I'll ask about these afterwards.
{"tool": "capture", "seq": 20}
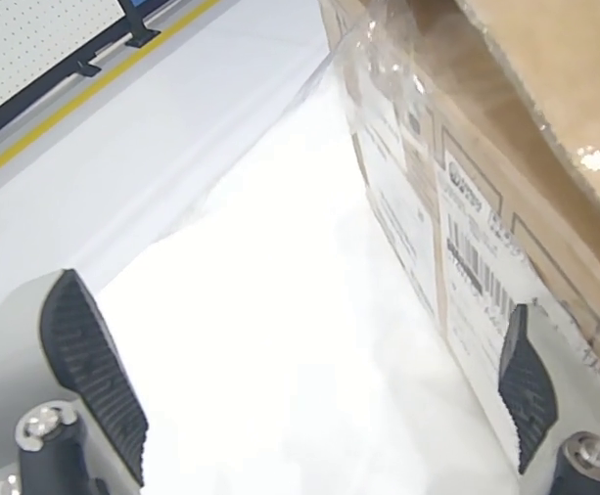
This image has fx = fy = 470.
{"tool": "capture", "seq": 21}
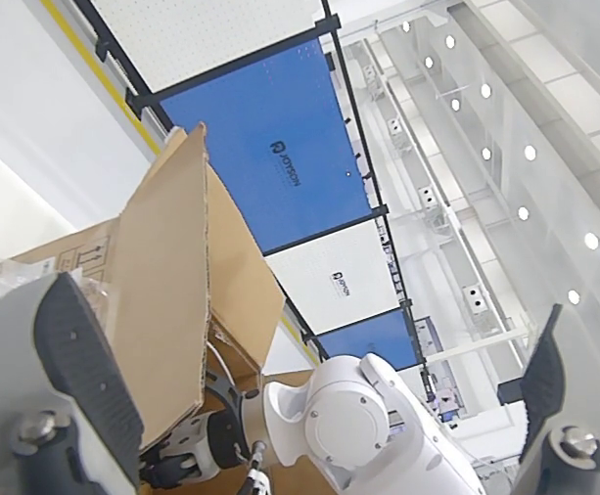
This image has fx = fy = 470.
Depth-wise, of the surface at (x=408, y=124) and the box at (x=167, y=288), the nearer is the box at (x=167, y=288).
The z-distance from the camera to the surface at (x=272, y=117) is 2.7 meters.
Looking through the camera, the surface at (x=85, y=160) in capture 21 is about 2.0 meters away.
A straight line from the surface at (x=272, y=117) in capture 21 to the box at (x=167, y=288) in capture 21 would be 2.6 meters long.
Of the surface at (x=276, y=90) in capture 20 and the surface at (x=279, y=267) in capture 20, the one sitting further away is the surface at (x=276, y=90) in capture 20.
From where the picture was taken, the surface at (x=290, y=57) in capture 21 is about 2.5 meters away.
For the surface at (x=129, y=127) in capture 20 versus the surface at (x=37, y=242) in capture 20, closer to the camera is the surface at (x=37, y=242) in capture 20.
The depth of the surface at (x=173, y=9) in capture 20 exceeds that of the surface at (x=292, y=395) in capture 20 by 2.2 meters.
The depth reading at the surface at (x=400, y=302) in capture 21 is 4.1 meters.
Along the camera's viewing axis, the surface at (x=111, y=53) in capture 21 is 2.3 meters out.
